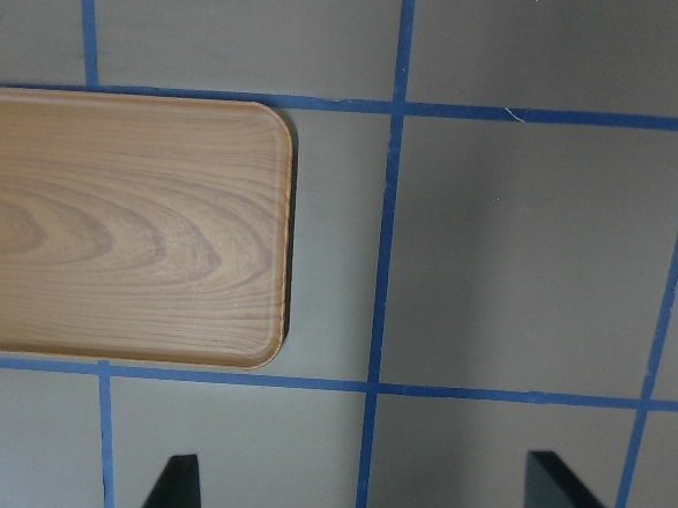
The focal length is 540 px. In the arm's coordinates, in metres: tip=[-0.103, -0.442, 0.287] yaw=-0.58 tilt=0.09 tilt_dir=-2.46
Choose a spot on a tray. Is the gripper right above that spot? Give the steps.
Tray: at (118, 225)
Going straight down, the gripper lands at: (343, 271)
Error right in the image ≈ -0.188 m
Error up in the image ≈ 0.043 m
Image right, in the arm's axes = (cos(yaw), sin(yaw)) = (cos(-0.58), sin(-0.58)) = (0.836, -0.548)
Image up, in the arm's axes = (-sin(yaw), cos(yaw)) = (0.548, 0.836)
Move = error right · image right + error up · image up = -0.188 · (0.836, -0.548) + 0.043 · (0.548, 0.836) = (-0.134, 0.139) m
Target = tip + move = (-0.103, -0.442) + (-0.134, 0.139) = (-0.237, -0.303) m
Distance to move = √((-0.134)² + 0.139²) = 0.193 m
Lined up (within 0.02 m)? 0.193 ≥ 0.02, so no
